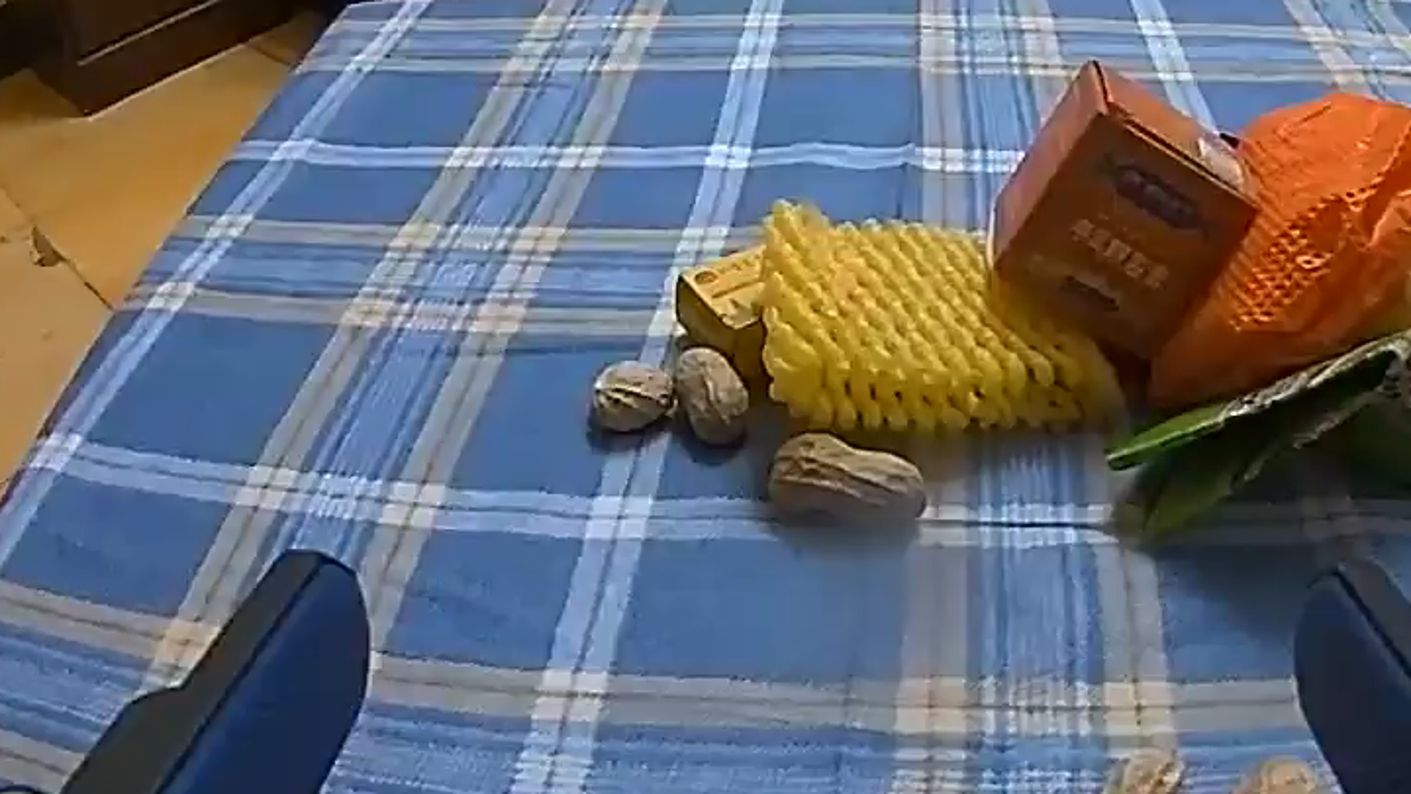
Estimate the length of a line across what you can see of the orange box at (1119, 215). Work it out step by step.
Actual size ~ 5.4 cm
Edges: (1054, 313), (1185, 117)
Size in the image = sqrt((1185 - 1054)**2 + (313 - 117)**2) = 236 px
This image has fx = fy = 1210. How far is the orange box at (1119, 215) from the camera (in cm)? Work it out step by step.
Distance = focal length * actual size / size in the image = 1210 * 5.4 / 236 = 27.7 cm
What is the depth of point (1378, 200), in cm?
24.0
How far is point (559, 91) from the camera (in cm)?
41.7
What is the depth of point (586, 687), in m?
0.21
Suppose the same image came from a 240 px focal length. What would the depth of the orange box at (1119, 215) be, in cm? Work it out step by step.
Distance = focal length * actual size / size in the image = 240 * 5.4 / 236 = 5.5 cm
